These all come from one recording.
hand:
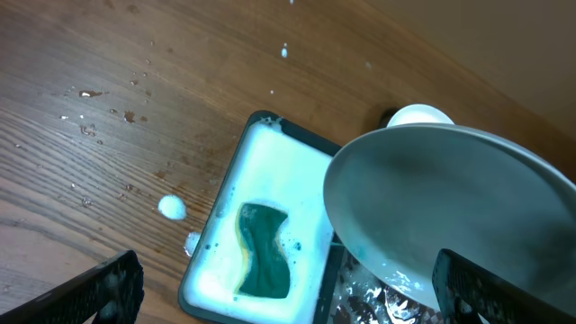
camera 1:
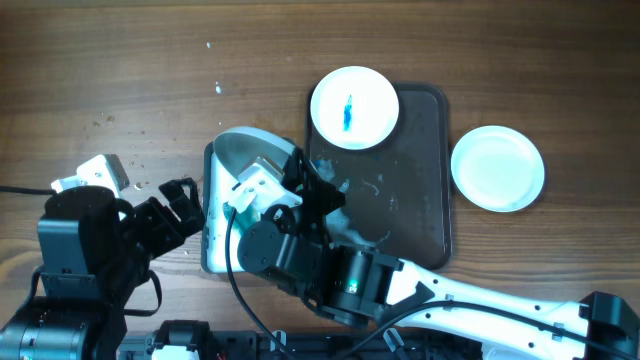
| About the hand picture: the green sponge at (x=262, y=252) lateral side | Left |
